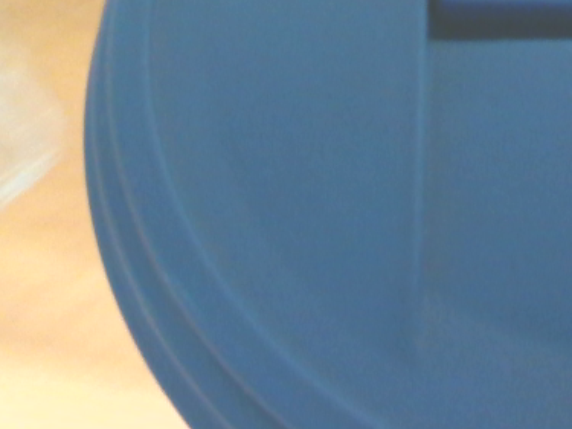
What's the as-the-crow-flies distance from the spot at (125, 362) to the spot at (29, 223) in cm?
8.0 centimetres
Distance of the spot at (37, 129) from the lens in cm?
45.2 centimetres
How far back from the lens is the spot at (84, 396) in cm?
41.2 centimetres
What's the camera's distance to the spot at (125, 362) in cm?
41.4 centimetres
